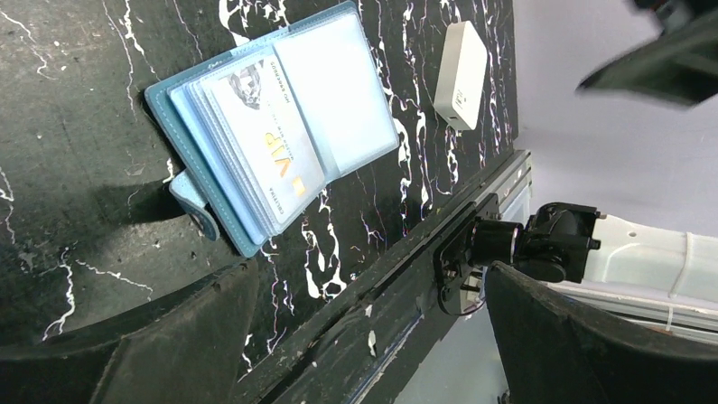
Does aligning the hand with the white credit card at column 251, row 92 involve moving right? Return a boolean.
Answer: False
